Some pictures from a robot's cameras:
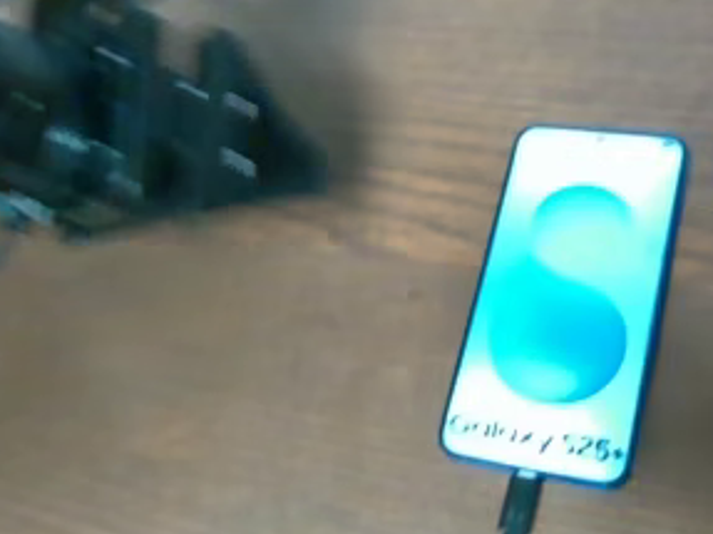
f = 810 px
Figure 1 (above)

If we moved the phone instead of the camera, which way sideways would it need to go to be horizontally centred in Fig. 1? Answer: Left.
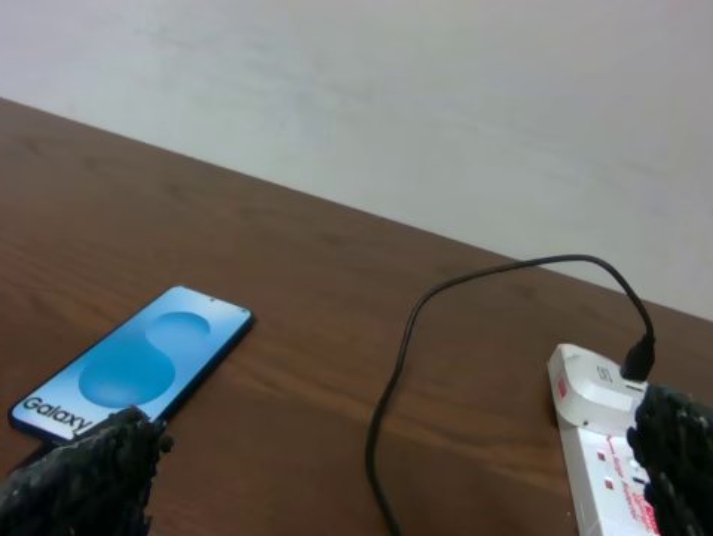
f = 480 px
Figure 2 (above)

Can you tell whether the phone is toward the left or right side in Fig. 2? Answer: Left.
